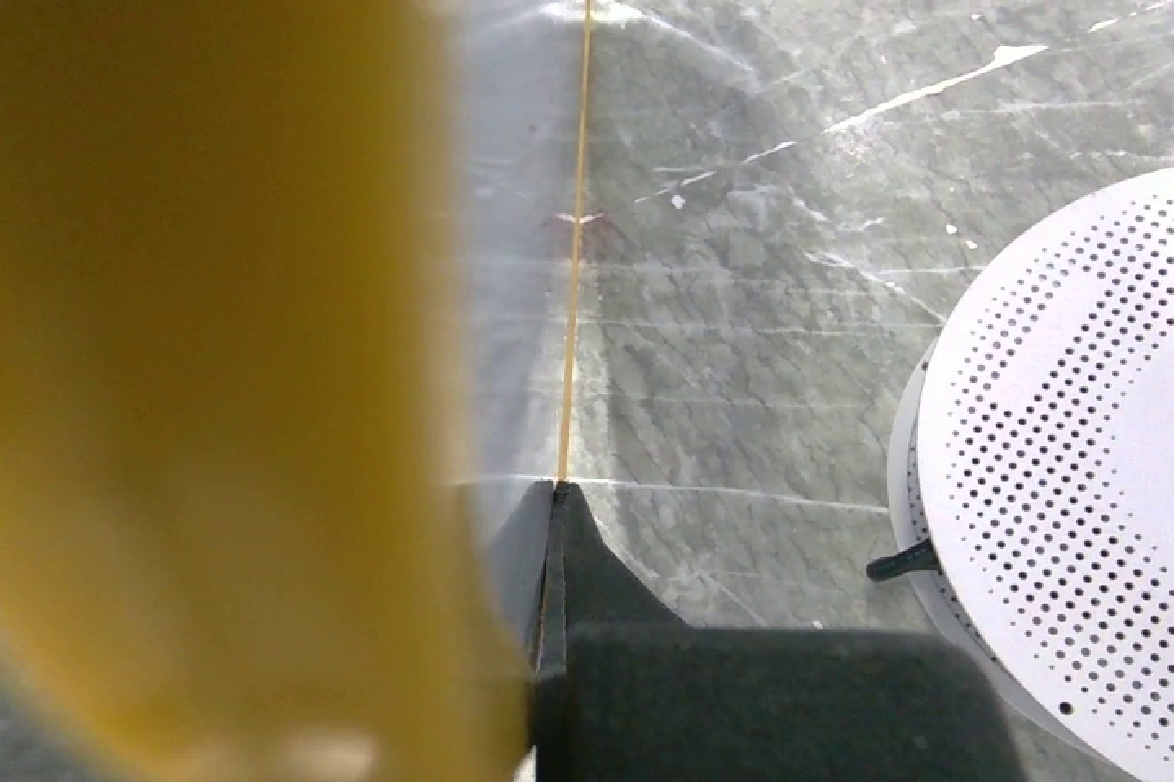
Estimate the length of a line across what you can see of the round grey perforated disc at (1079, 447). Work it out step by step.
Real size: about 16.9 cm
Edges: (1079, 201), (1079, 738)
Size in the image = 738 - 201 = 537 px
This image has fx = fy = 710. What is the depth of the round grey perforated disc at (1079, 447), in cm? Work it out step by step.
Depth = focal length * real size / size in the image = 710 * 16.9 / 537 = 22.3 cm
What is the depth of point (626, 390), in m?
0.330
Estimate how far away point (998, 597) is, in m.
0.212
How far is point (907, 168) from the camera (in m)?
0.320
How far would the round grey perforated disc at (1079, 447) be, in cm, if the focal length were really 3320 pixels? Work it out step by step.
Depth = focal length * real size / size in the image = 3320 * 16.9 / 537 = 104.5 cm
